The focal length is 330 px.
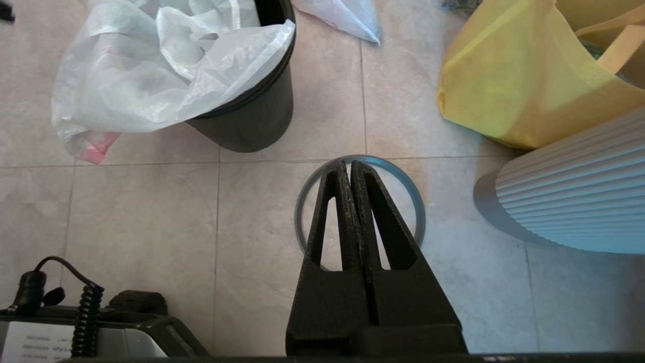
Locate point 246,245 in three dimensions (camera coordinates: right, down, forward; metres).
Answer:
(-0.151, 0.125, 0.628)

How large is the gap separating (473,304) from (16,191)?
36.74 inches

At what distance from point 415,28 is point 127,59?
55.6cm

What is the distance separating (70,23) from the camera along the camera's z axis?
0.70 metres

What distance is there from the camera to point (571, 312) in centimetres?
60.0

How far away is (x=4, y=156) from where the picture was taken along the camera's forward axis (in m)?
0.66

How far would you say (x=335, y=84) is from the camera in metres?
0.68

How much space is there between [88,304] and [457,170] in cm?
62.8

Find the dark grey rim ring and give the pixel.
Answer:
[419,212]

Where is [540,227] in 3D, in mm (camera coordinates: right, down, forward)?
(338, 71, 501)

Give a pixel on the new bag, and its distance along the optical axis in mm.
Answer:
(167,66), 444 mm

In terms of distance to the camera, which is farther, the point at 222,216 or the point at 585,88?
the point at 222,216

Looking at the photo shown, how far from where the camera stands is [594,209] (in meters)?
0.38

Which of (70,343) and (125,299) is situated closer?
(70,343)

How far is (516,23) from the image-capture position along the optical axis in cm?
47.0

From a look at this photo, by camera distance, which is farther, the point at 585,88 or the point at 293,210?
the point at 293,210

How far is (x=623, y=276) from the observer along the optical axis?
0.61 meters

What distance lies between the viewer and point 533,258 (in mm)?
619

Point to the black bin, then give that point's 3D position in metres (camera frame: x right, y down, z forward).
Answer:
(251, 116), at (-0.103, -0.092, 0.460)

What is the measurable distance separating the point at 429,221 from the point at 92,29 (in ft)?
2.02
